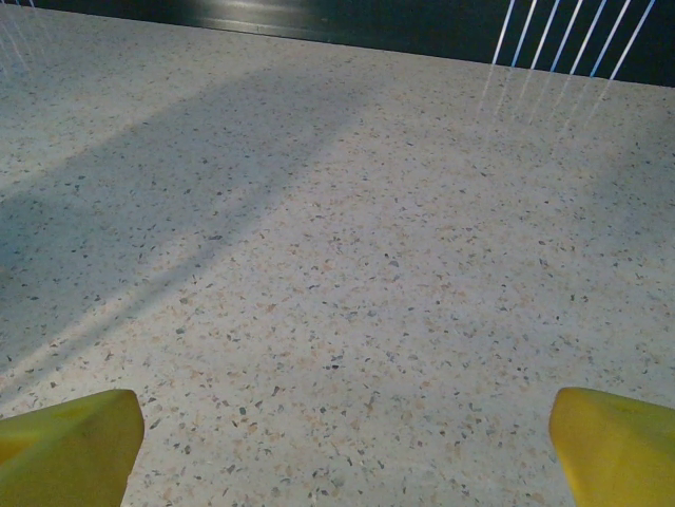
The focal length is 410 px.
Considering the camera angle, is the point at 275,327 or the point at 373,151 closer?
the point at 275,327

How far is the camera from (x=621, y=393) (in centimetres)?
18.1

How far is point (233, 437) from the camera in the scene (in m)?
0.16

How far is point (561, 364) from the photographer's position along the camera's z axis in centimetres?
18.9

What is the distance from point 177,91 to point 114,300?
21.4cm

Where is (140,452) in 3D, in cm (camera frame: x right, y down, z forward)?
(-7.6, 7.5, 15.7)

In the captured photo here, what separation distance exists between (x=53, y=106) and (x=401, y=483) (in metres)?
0.36

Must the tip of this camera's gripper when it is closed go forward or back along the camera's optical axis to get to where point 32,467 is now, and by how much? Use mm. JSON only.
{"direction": "back", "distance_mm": 30}

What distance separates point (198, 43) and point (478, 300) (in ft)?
1.22

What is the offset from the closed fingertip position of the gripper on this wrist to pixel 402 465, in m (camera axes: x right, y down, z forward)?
(0.023, 0.045, 0.065)

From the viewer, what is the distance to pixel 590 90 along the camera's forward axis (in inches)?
14.86

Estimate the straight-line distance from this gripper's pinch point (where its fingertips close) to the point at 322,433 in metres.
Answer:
0.08

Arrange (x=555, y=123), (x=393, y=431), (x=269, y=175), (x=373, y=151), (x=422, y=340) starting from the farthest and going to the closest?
1. (x=555, y=123)
2. (x=373, y=151)
3. (x=269, y=175)
4. (x=422, y=340)
5. (x=393, y=431)

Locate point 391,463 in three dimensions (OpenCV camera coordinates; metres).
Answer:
(0.020, 0.079, 0.159)

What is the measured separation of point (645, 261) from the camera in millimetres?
236

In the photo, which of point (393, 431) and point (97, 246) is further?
point (97, 246)

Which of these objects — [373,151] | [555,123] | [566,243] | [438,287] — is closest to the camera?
[438,287]

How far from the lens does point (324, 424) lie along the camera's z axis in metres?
0.17

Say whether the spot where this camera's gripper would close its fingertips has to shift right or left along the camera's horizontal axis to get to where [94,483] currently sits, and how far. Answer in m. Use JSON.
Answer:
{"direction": "left", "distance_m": 0.048}

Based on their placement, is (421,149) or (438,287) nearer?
(438,287)

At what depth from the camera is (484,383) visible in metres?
0.18

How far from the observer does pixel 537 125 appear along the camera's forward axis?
0.33 m

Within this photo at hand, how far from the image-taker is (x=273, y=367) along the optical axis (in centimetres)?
18.3

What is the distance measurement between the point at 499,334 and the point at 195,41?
1.306 feet

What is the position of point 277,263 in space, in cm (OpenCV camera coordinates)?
(-3.3, 0.3, 22.3)

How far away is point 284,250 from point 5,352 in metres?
0.14

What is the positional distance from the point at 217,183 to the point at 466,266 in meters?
0.16
